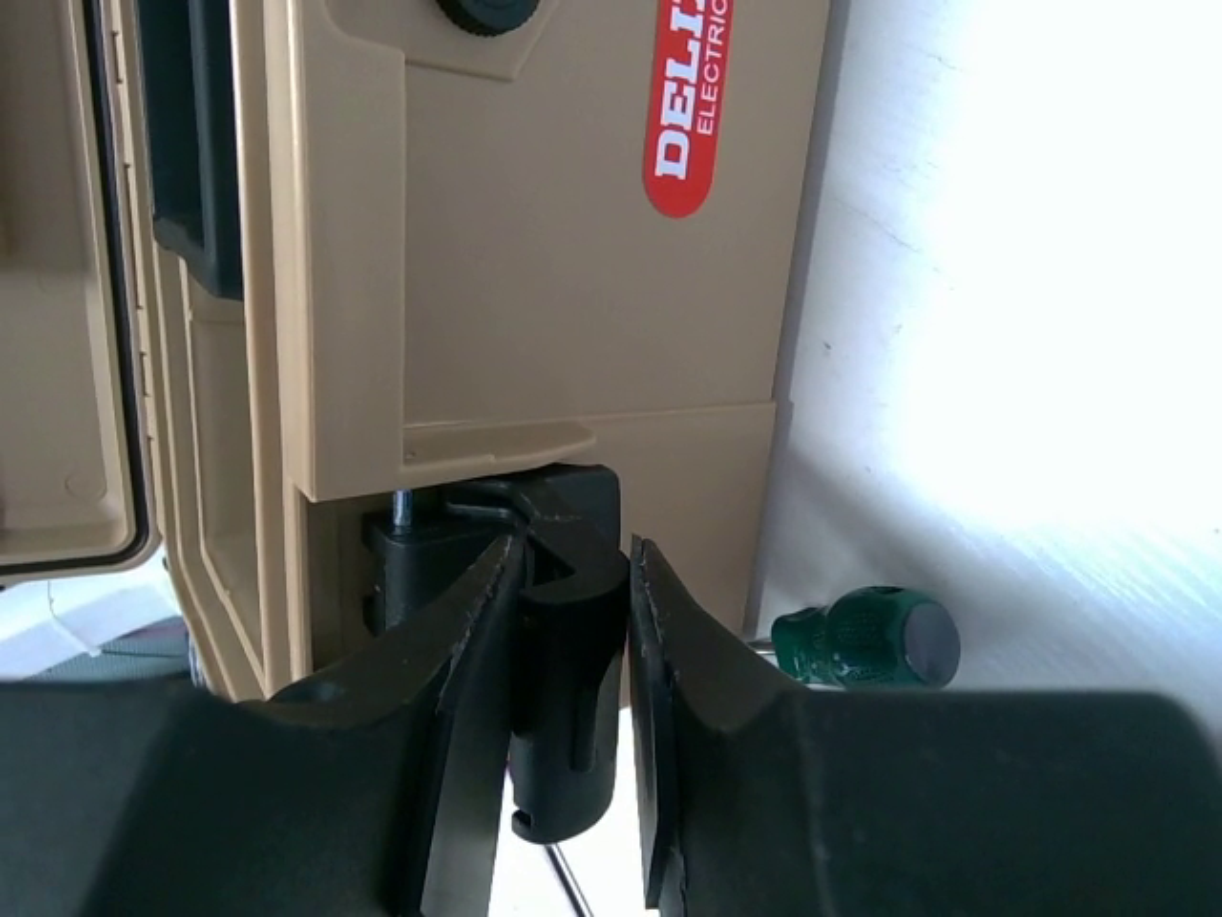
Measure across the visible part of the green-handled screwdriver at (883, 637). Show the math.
Actual size ≈ 5.7 cm
Edges: (772, 637), (957, 637)
Size in pixels = 957 − 772 = 185 px
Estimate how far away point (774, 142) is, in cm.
23.0
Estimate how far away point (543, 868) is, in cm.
45.0
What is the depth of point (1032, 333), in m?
0.19
